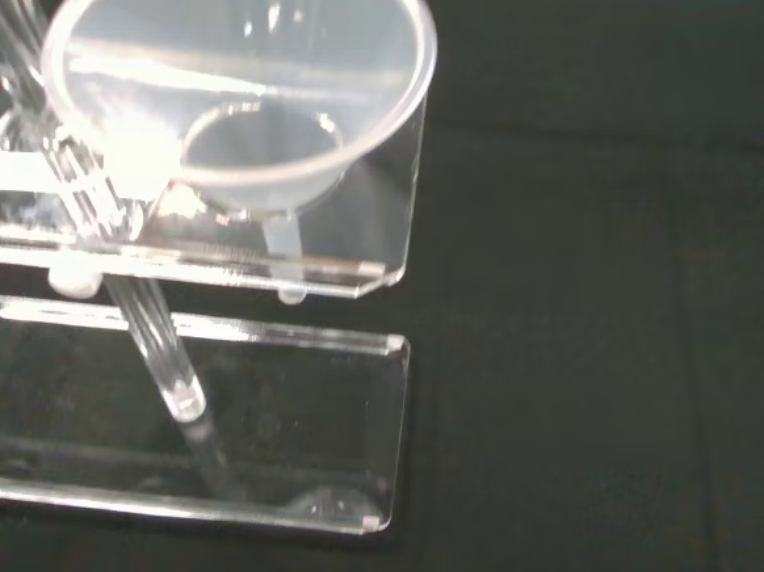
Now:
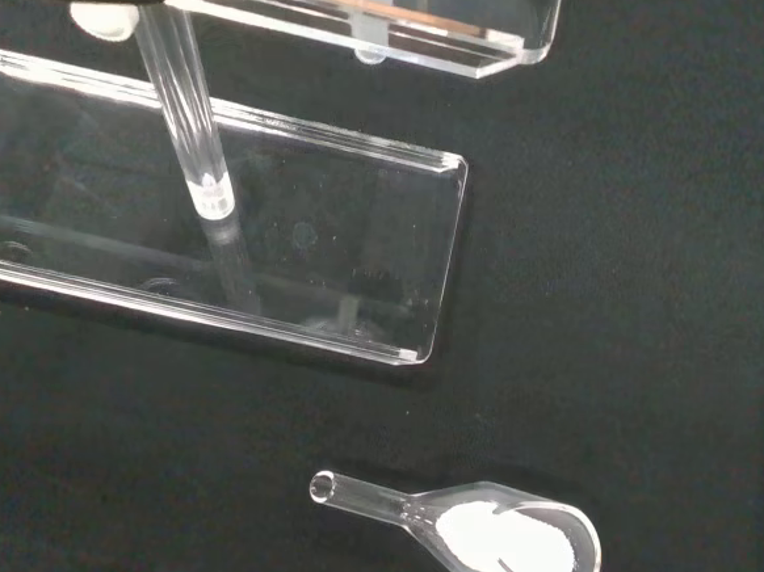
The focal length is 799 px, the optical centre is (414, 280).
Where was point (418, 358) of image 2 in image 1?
[380, 525]
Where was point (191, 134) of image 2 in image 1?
[159, 350]
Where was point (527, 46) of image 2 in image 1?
[387, 270]
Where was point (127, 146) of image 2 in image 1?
[111, 364]
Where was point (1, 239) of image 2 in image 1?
[3, 459]
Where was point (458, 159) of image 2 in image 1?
[401, 340]
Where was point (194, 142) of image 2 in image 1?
[163, 356]
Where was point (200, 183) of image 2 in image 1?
[172, 390]
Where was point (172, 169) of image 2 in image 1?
[151, 380]
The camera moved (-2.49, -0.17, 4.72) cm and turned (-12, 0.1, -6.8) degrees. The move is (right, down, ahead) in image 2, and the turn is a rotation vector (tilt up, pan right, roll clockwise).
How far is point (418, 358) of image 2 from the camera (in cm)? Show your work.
Match in image 1: (380, 525)
Lens distortion: small
Without the rotation = (380, 525) rotated by (12, -0.1, 6.8) degrees = (362, 345)
Disparity in x = 362 - 418 = -56 px
Pixels from centre = 362 - 414 = -52 px
Depth = (focal length * move right - pixels from centre * move ahead) / disparity = (799 * (-2.49) - (-52) * 4.72) / (-56) = (-1989.51 - (-245.44)) / (-56) = -1744.07 / (-56) = 31.1 cm
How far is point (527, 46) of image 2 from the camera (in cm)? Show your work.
Match in image 1: (387, 270)
Lens distortion: small
Without the rotation = (387, 270) rotated by (12, -0.1, 6.8) degrees = (396, 97)
Disparity in x = 396 - 527 = -131 px
Pixels from centre = 396 - 414 = -18 px
Depth = (focal length * move right - pixels from centre * move ahead) / disparity = (799 * (-2.49) - (-18) * 4.72) / (-131) = (-1989.51 - (-84.96)) / (-131) = -1904.55 / (-131) = 14.5 cm
